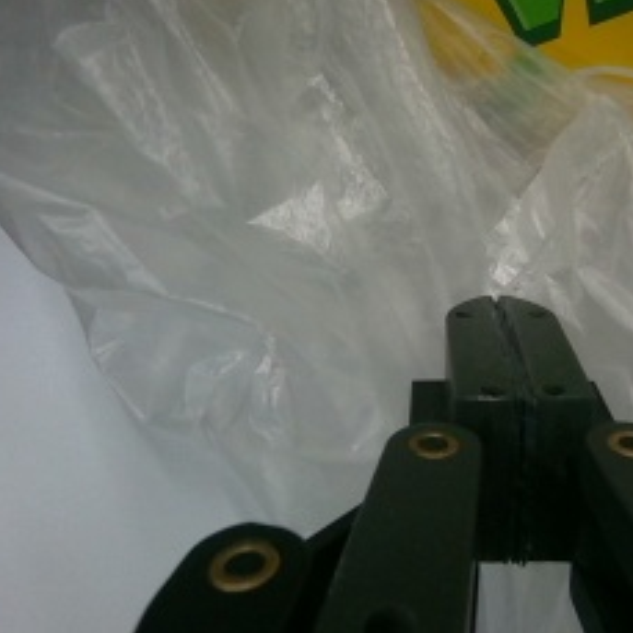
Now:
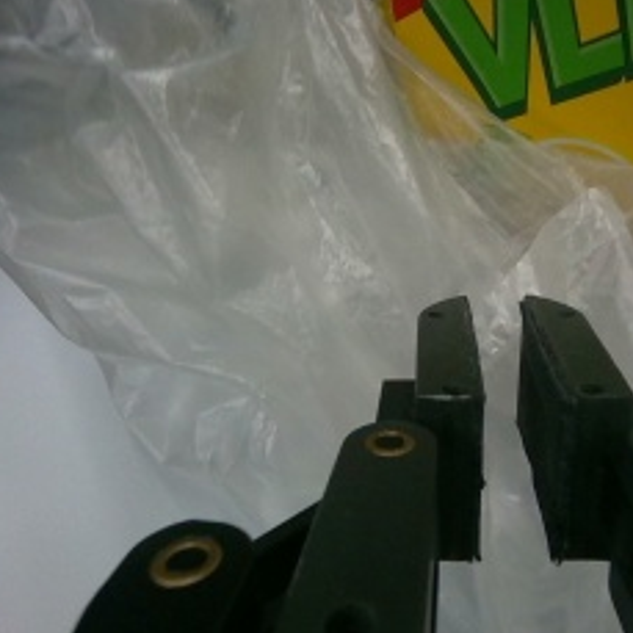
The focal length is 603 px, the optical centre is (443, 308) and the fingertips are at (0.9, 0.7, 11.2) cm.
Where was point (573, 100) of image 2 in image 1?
[616, 19]
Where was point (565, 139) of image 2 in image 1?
[603, 67]
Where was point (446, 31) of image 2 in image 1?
out of view
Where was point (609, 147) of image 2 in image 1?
out of view
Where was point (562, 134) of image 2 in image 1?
[600, 61]
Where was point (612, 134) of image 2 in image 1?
out of view
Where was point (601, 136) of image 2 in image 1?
out of view
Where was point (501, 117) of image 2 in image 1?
[530, 42]
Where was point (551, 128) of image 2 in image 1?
[588, 54]
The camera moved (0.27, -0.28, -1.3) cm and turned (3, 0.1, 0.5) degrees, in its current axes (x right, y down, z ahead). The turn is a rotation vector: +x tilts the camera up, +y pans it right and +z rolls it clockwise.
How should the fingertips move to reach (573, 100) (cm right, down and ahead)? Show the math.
Match in image 1: (616, 19)
Lens distortion: small
With the camera's turn undone = (616, 19) rotated by (-3, -0.1, -0.5) degrees = (609, 56)
Disparity in y = 56 − 100 = -44 px
Pixels from centre = 56 − 308 = -252 px
Depth = (focal length × move down − pixels from centre × move ahead) ÷ disparity = (603 × (-0.28) − (-252) × (-1.3)) ÷ (-44) = (-168.84 − 327.6) ÷ (-44) = -496.44 ÷ (-44) = 11.3 cm
Right of the camera = (x − centre x) × depth ÷ focal length = (573 − 443) × 11.3 ÷ 603 = 2.4 cm
Down from the camera = (y − centre y) × depth ÷ focal length = (100 − 308) × 11.3 ÷ 603 = -3.9 cm
From the fingertips = (right, down, depth) − fingertips = (2.4, -3.9, 11.3) − (0.9, 0.7, 11.2) = (1.5, -4.6, 0.1) cm
If I closed now, would that point be between the fingertips? no
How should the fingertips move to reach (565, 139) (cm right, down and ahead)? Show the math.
Match in image 1: (603, 67)
Lens distortion: small
With the camera's turn undone = (603, 67) rotated by (-3, -0.1, -0.5) degrees = (597, 102)
Disparity in y = 102 − 139 = -37 px
Pixels from centre = 102 − 308 = -206 px
Depth = (focal length × move down − pixels from centre × move ahead) ÷ disparity = (603 × (-0.28) − (-206) × (-1.3)) ÷ (-37) = (-168.84 − 267.8) ÷ (-37) = -436.64 ÷ (-37) = 11.8 cm
Right of the camera = (x − centre x) × depth ÷ focal length = (565 − 443) × 11.8 ÷ 603 = 2.4 cm
Down from the camera = (y − centre y) × depth ÷ focal length = (139 − 308) × 11.8 ÷ 603 = -3.3 cm
From the fingertips = (right, down, depth) − fingertips = (2.4, -3.3, 11.8) − (0.9, 0.7, 11.2) = (1.5, -4.0, 0.6) cm
If I closed now, would that point be between the fingertips? no
